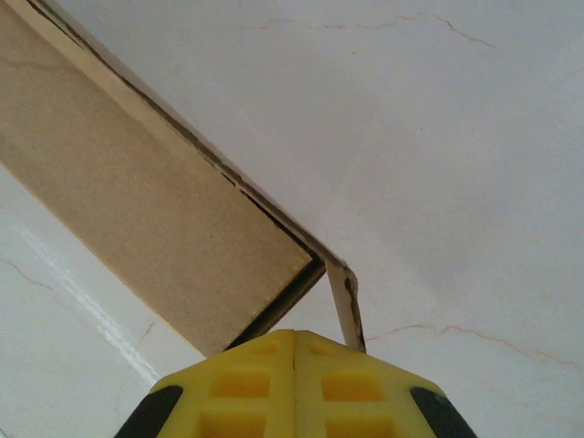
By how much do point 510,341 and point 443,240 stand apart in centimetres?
9.5

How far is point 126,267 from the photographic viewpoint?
0.874 feet

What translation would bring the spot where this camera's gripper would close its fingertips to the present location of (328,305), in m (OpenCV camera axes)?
(0.028, 0.032, 0.180)

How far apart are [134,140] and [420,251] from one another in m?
0.241

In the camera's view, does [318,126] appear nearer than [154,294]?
No

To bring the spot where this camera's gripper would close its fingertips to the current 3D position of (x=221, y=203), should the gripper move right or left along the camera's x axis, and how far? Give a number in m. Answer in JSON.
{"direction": "left", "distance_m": 0.054}

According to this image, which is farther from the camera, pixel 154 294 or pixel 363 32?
pixel 363 32

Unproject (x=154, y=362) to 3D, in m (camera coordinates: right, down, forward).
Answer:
(-0.100, 0.106, 0.262)

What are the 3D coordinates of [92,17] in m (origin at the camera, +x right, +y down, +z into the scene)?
(-0.162, -0.165, 0.291)

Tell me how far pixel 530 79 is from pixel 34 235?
42.5 centimetres

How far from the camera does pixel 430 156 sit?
0.964 ft

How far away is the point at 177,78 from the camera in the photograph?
28.9cm

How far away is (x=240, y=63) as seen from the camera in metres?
0.294

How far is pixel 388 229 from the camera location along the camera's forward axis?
28.5 centimetres

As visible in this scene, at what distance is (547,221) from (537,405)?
145mm

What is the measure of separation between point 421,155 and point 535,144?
0.331 ft

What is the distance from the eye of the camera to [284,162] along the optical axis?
28.6cm

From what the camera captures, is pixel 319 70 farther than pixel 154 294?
Yes

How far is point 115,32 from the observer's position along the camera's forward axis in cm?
29.1

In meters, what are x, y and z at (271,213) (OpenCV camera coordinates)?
(-0.015, -0.005, 0.282)

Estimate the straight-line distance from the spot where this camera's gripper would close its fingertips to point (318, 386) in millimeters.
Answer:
27

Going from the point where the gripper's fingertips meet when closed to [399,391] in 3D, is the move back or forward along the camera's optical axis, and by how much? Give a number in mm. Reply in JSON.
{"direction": "back", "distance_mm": 32}

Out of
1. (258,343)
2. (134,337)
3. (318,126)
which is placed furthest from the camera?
(318,126)

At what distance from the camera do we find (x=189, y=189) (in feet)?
0.905

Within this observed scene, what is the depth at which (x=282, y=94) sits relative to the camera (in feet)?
0.960

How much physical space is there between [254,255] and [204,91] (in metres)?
0.138

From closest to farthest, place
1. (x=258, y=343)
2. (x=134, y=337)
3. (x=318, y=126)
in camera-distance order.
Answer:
(x=258, y=343)
(x=134, y=337)
(x=318, y=126)
